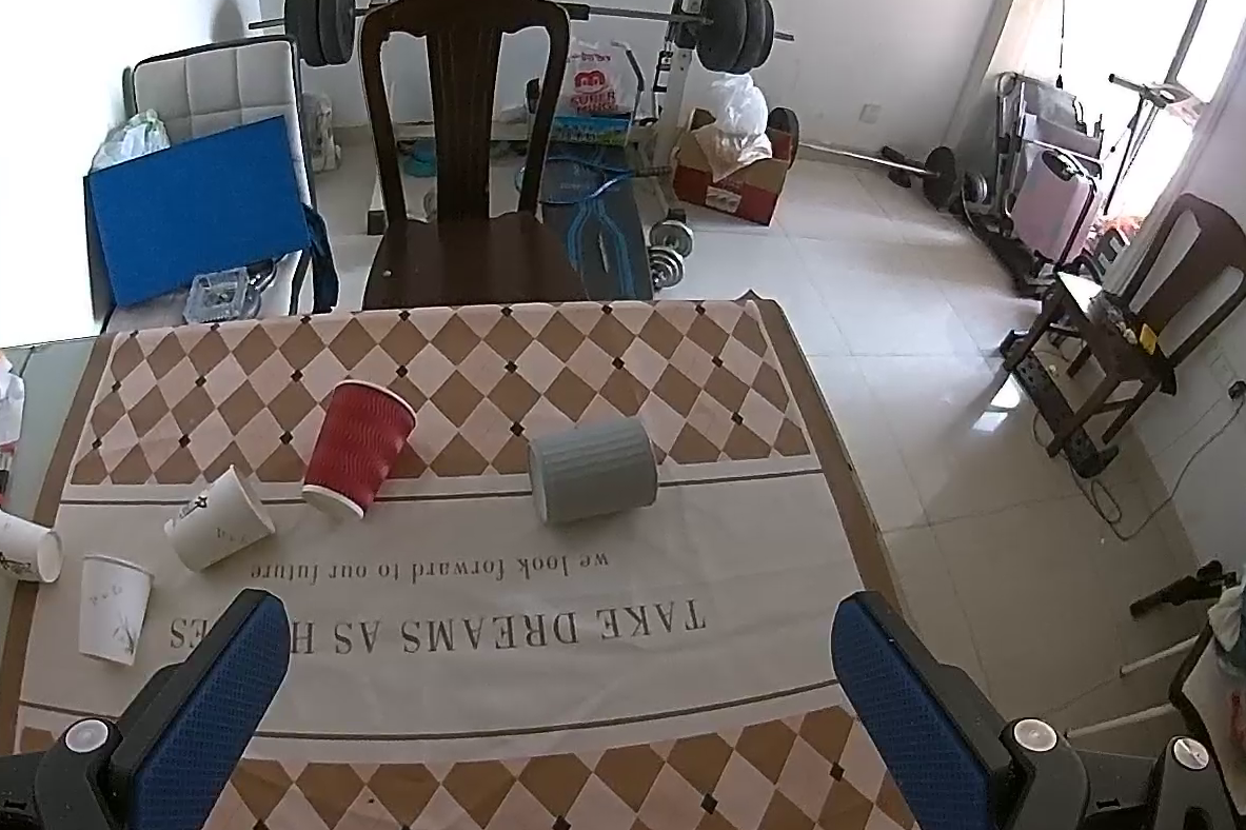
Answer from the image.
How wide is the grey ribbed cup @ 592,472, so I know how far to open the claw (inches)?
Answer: 4.4 inches wide.
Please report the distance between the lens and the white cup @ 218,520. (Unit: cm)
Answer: Looks like 51.2 centimetres.
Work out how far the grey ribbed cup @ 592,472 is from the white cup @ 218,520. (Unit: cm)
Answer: Straight line: 33.5 centimetres.
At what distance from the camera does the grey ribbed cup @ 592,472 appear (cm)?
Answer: Estimated at 56.1 centimetres.
